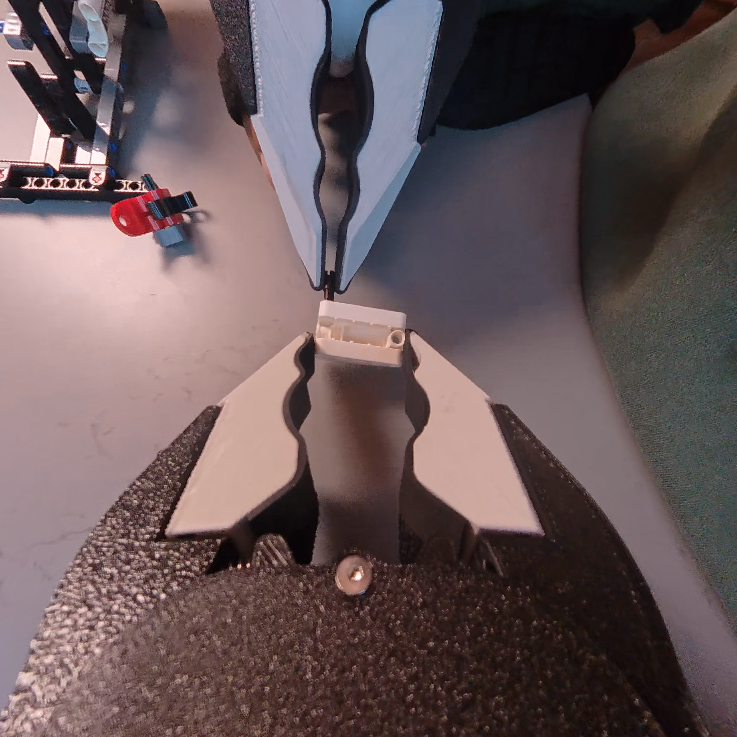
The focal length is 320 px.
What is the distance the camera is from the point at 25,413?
14.5 cm

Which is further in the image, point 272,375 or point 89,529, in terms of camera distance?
point 89,529

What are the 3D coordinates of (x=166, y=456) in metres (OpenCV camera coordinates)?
(-0.049, 0.021, 0.077)

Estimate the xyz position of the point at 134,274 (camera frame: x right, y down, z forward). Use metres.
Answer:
(-0.125, -0.050, 0.170)

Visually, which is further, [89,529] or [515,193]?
[515,193]

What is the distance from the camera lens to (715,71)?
0.173 m

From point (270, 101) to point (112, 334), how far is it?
0.129 meters

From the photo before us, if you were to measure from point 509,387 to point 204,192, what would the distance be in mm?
204

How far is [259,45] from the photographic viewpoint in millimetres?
107

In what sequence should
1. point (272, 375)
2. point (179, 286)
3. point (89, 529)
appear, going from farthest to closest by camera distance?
point (179, 286)
point (89, 529)
point (272, 375)

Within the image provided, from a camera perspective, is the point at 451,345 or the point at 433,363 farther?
the point at 451,345

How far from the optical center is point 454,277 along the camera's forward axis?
0.182m

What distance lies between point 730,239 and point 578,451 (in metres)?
0.102

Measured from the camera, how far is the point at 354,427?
0.153m

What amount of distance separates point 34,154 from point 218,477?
0.764 ft

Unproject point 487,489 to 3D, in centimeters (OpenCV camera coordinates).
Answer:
(2.6, 2.6, 7.1)

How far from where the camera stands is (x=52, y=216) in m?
0.177

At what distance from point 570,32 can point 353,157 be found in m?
0.220

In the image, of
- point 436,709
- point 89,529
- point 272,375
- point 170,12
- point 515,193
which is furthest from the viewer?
point 170,12

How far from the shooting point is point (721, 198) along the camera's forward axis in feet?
0.427

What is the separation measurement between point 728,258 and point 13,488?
305mm

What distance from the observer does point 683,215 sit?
14.5cm

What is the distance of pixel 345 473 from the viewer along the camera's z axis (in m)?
0.147
